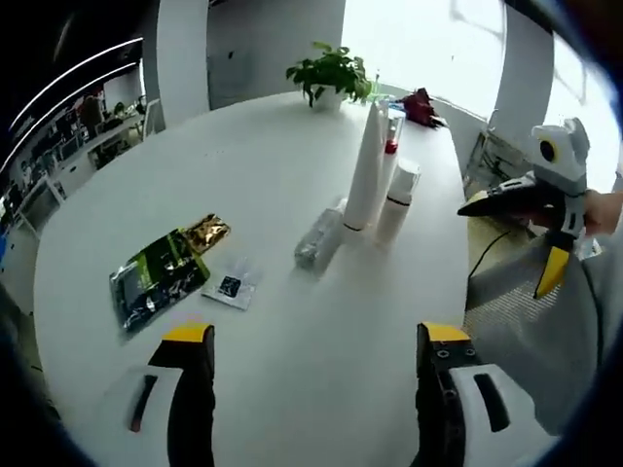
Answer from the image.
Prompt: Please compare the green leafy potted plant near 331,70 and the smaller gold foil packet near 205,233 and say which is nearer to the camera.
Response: The smaller gold foil packet

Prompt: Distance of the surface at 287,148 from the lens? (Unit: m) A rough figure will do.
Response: 0.48 m

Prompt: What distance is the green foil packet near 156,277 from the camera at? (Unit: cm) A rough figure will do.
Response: 21 cm

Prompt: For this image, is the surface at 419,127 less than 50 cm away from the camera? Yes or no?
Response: No

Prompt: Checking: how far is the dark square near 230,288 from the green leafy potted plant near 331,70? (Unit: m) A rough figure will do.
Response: 0.89 m

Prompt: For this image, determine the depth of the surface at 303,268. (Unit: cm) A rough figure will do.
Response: 24 cm

